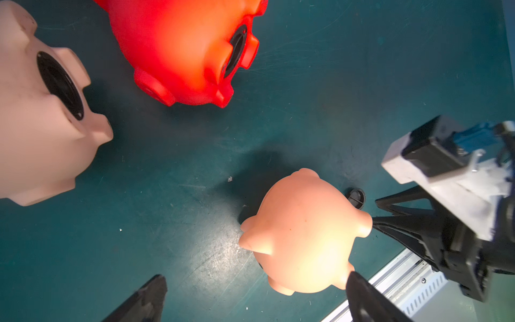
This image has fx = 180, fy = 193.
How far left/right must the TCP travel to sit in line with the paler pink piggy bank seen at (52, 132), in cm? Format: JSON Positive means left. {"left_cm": 12.2}
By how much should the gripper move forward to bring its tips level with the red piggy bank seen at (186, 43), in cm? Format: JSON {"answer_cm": 7.9}
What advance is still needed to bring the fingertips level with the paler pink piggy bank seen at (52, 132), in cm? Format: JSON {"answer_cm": 4.3}
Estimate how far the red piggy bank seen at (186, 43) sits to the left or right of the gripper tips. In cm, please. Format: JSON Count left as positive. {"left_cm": 4.5}
